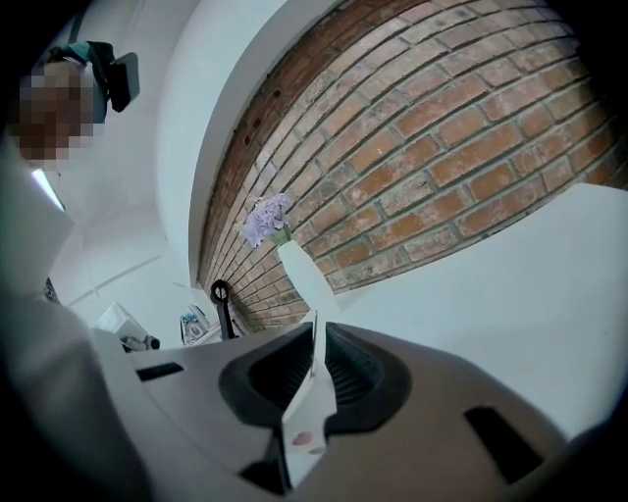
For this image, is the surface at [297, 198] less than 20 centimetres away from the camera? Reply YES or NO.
NO
